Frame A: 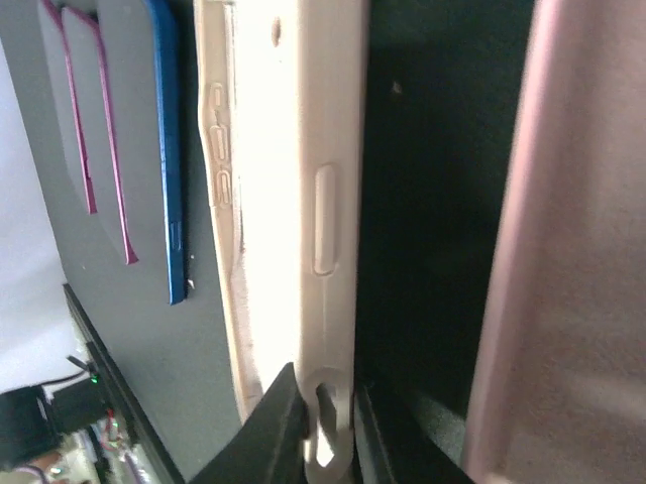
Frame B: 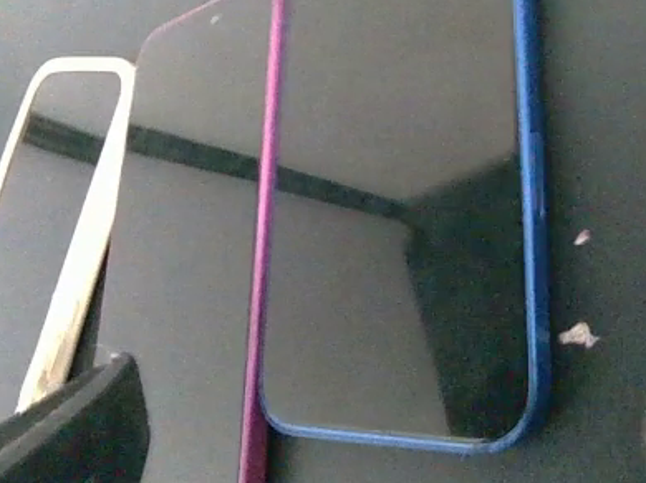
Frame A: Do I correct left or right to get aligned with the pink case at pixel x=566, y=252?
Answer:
Right.
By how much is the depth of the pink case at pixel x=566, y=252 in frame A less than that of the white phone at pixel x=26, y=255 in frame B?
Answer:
6.6 inches.
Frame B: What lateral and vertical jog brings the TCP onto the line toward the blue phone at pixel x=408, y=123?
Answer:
Right by 0.1 inches / up by 0.8 inches.
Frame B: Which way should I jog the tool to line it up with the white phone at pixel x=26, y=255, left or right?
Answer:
Left.
